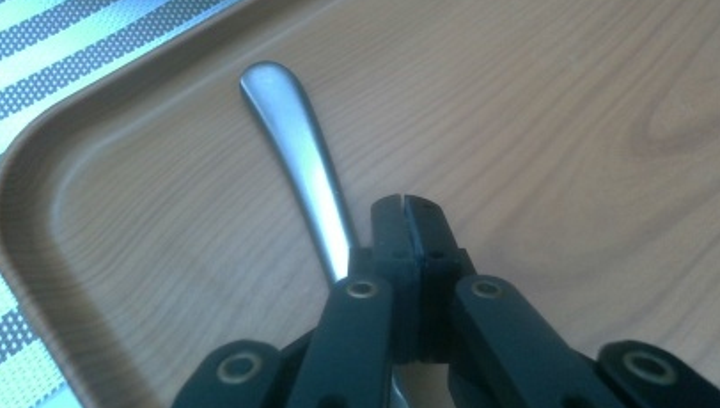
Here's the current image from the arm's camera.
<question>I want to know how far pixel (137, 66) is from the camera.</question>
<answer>About 0.117 meters from the camera.</answer>
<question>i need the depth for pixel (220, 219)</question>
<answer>About 0.114 meters from the camera.</answer>
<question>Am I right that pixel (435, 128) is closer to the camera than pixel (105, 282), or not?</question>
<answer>no</answer>
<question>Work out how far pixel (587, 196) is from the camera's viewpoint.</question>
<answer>It's about 0.124 meters away.</answer>
